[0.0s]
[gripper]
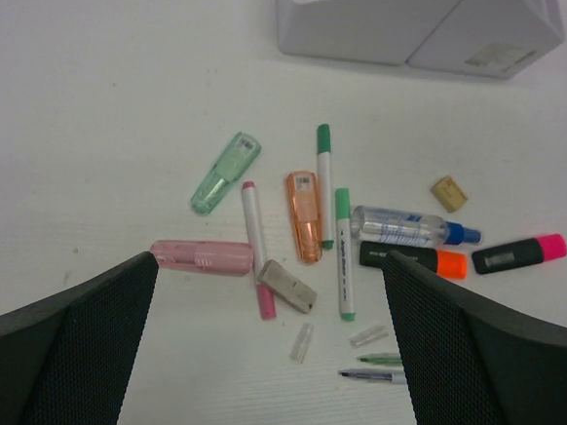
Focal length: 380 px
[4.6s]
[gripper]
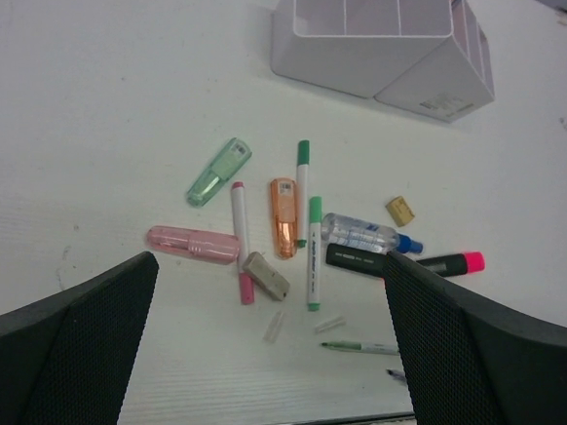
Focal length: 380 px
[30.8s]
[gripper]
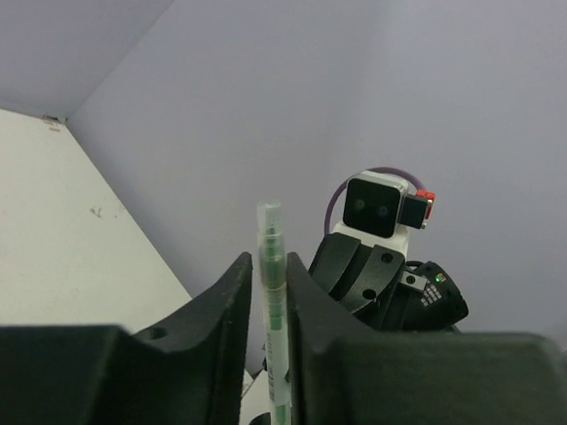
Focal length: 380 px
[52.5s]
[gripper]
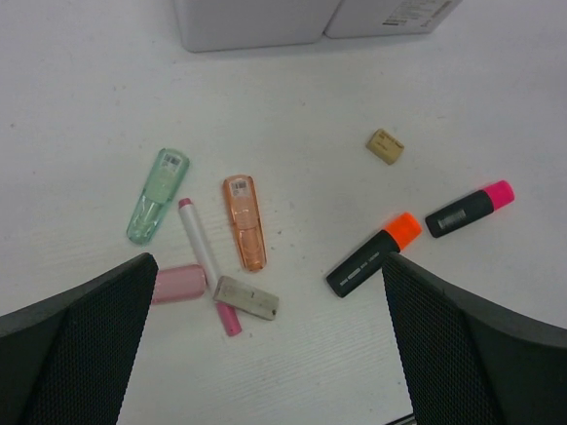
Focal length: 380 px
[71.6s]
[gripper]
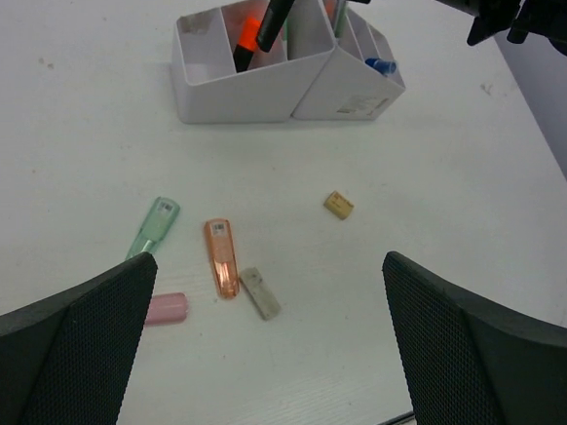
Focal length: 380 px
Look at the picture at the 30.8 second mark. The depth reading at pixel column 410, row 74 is 71.6 centimeters.
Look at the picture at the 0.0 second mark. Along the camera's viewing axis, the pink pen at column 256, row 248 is 33.2 centimeters out.
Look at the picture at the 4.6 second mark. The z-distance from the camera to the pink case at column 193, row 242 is 35.3 centimeters.
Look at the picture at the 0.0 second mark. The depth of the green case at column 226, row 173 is 33.8 centimeters.
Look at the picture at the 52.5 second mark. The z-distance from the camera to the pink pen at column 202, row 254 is 32.0 centimeters.
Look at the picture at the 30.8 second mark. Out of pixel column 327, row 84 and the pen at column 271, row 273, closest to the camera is the pen at column 271, row 273.
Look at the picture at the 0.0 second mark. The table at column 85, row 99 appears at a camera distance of 33.9 centimeters.
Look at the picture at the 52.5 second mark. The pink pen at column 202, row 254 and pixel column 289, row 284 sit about 8.1 centimeters from each other.
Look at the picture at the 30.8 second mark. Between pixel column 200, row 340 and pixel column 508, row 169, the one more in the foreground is pixel column 200, row 340.
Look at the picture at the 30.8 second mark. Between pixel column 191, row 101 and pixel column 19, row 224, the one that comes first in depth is pixel column 19, row 224.
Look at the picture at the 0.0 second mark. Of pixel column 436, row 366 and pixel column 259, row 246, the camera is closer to pixel column 436, row 366.
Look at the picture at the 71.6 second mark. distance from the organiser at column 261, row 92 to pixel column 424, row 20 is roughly 46.1 centimeters
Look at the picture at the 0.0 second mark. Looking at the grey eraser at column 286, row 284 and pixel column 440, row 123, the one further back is pixel column 440, row 123.
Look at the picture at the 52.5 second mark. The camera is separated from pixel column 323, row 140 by 37.8 centimeters.
